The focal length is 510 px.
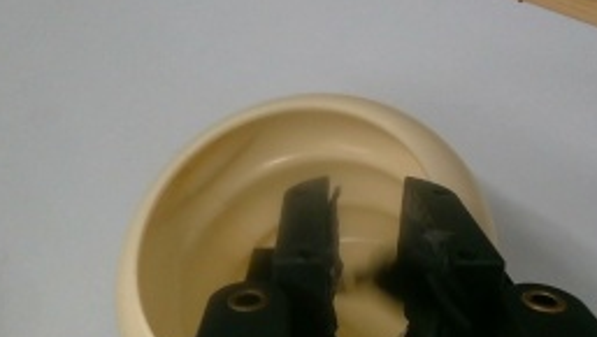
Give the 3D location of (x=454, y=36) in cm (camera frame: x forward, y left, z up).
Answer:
(27.7, -8.5, 7.2)

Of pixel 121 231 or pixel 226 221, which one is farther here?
pixel 121 231

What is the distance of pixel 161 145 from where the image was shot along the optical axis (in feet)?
0.952

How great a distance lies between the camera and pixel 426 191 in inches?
3.87

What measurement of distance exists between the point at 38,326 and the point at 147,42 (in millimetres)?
190

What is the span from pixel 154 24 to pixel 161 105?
3.06 inches

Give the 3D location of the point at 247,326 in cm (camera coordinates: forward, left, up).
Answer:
(6.9, 0.7, -2.2)

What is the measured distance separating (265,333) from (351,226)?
130 mm

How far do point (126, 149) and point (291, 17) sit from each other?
0.420 feet

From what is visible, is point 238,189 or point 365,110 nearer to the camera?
point 365,110

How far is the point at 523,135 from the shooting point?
23.2 cm

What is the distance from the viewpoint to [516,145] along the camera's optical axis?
23.1cm

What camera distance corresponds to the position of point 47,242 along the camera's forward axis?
0.274 meters

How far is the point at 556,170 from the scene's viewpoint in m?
0.219

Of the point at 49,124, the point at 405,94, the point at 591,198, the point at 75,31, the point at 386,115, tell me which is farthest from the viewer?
the point at 75,31

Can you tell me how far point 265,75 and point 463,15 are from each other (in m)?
0.116

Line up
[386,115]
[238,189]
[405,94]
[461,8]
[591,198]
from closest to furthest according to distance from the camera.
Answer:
[386,115]
[238,189]
[591,198]
[405,94]
[461,8]

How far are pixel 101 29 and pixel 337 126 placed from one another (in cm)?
27.4

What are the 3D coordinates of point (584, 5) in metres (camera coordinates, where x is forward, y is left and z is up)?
(0.292, -0.166, 0.094)

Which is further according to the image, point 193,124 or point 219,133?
point 193,124

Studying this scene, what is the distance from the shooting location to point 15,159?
31.6 cm

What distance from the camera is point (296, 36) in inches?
12.18

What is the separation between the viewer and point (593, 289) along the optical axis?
18.8cm
